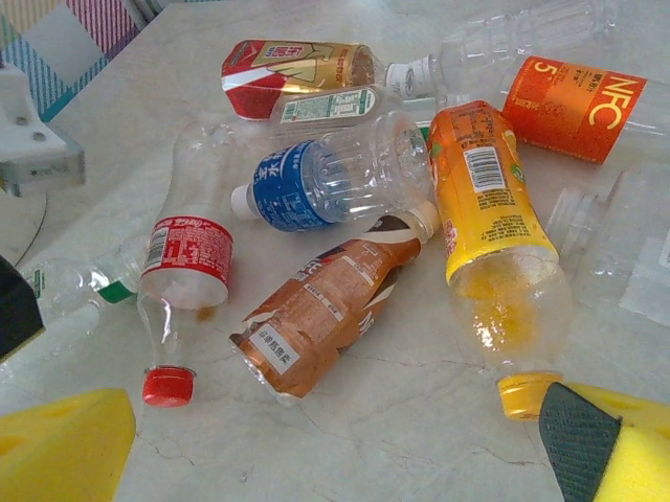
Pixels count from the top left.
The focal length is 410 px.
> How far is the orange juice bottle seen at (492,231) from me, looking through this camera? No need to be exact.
About 23 cm.
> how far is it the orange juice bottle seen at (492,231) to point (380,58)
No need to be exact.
About 30 cm.
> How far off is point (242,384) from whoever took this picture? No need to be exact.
About 28 cm.
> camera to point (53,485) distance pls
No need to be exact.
About 7 cm.
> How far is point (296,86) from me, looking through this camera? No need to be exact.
About 37 cm.
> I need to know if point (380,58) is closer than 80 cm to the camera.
Yes.
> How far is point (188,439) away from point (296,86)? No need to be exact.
About 30 cm.
